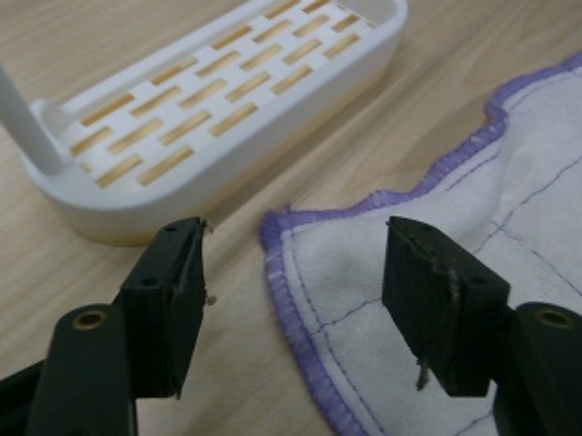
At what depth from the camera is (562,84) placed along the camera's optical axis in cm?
19.0

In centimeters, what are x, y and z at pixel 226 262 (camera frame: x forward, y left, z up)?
(13.3, 2.2, -1.5)

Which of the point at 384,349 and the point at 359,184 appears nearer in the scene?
the point at 384,349

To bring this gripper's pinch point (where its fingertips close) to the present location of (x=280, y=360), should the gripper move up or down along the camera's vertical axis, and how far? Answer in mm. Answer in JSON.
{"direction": "down", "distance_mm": 36}

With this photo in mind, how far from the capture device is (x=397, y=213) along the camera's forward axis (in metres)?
0.147

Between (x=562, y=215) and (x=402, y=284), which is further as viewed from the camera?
(x=562, y=215)

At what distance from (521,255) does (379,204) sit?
0.052 m

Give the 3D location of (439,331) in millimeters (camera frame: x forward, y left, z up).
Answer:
(70, -26, -20)

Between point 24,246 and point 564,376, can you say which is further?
point 24,246

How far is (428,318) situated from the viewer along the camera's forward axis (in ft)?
0.243

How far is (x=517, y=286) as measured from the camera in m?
0.138

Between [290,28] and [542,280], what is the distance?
0.464 feet

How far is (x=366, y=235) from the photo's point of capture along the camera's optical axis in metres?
0.140

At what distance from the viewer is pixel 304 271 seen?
0.437 ft

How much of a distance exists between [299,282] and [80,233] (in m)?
0.076

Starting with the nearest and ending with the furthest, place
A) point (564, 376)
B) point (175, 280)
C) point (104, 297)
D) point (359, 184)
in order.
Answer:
1. point (564, 376)
2. point (175, 280)
3. point (104, 297)
4. point (359, 184)

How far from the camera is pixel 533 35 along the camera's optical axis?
0.207 m

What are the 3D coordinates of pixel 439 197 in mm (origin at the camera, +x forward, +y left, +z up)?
(153, -55, 8)

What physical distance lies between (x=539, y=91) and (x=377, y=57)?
81 mm

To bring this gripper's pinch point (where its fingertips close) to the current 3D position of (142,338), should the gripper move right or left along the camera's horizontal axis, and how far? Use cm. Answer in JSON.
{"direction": "left", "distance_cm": 2.8}

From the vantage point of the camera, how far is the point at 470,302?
0.065 m

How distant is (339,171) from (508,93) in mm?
93

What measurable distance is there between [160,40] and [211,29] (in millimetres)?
32

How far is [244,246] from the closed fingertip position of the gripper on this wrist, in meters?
0.028

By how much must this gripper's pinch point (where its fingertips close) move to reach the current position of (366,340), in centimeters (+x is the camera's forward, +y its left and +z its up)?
(1.1, -2.2, -3.1)

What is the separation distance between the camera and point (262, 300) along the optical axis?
0.127 meters

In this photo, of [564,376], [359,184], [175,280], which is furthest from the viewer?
[359,184]
